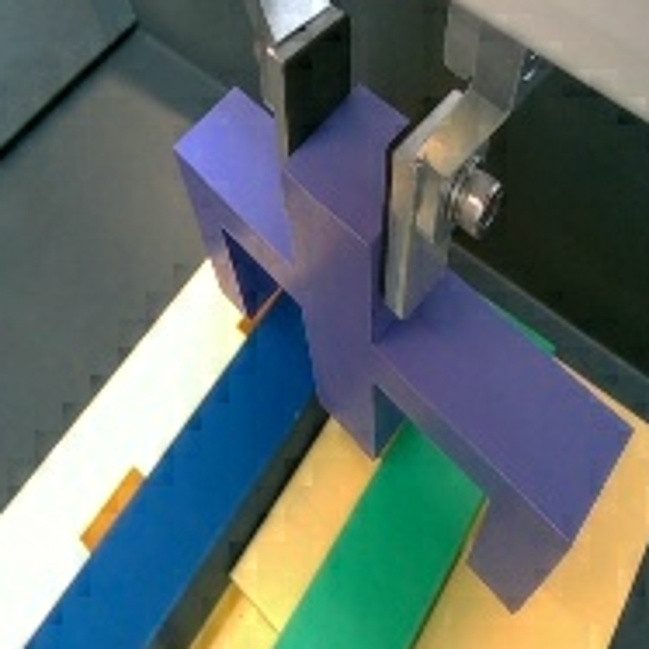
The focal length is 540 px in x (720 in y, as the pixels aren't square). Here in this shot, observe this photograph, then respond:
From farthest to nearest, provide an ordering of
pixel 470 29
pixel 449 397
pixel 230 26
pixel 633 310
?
pixel 230 26
pixel 633 310
pixel 449 397
pixel 470 29

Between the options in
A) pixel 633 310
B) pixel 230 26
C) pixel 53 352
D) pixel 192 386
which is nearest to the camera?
pixel 192 386

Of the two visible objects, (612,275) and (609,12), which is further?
(612,275)

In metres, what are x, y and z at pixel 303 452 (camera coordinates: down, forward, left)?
(0.044, 0.243, 0.009)

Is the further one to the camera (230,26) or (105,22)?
(105,22)

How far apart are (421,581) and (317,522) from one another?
54 mm

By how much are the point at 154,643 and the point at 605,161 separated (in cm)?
25.1

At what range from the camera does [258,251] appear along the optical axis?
186mm

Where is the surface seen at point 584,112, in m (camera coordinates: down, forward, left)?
(-0.074, 0.250, -0.121)

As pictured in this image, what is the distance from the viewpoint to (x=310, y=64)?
13.6 centimetres

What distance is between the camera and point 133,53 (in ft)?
1.523

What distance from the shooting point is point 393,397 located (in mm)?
166

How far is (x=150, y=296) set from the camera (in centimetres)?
35.6

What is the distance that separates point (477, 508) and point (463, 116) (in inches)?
4.91

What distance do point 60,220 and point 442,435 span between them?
33.7cm

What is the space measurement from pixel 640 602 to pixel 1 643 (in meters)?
0.289

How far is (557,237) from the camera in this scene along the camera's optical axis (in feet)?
0.964

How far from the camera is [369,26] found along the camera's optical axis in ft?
0.991

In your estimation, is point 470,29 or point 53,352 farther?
point 53,352

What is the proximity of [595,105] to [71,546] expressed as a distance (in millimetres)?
278

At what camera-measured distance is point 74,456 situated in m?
0.254

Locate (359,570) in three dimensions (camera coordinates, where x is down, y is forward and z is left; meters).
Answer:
(0.067, 0.195, -0.013)

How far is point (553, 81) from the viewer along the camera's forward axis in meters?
0.253
